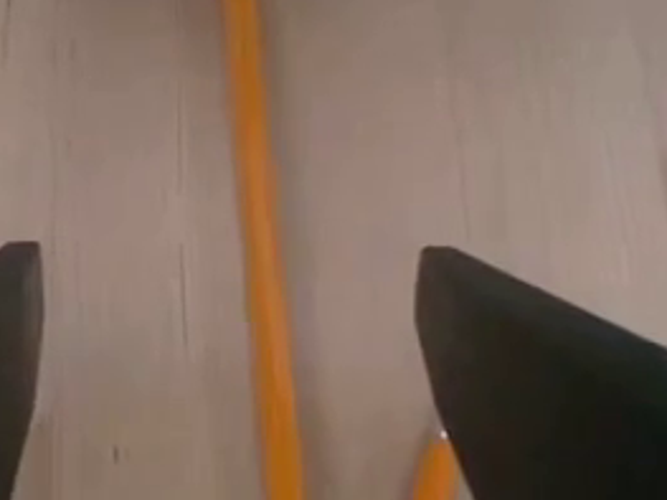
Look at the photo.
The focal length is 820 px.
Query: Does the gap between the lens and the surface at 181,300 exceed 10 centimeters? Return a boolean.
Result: true
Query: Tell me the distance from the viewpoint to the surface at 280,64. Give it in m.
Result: The depth is 0.192 meters.
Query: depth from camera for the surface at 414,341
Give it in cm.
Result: 18.8 centimeters.
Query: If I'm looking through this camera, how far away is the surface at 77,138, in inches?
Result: 7.0 inches from the camera.
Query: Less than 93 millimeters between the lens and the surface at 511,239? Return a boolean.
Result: false
